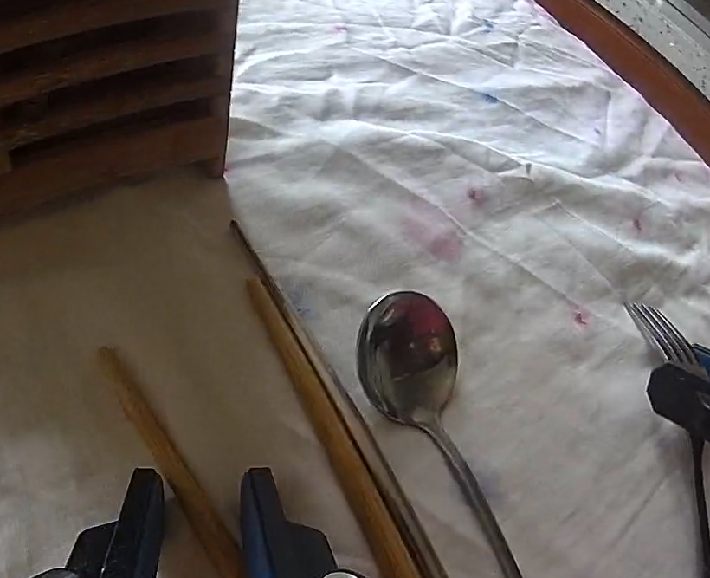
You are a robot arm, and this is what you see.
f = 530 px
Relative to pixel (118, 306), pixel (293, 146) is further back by 2in.
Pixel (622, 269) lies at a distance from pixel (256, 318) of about 6in.
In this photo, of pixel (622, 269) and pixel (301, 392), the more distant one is pixel (622, 269).
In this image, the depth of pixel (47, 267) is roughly 5in.
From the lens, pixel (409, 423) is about 6in away.
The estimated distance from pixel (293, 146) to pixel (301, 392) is 4in.
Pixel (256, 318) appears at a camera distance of 6in.
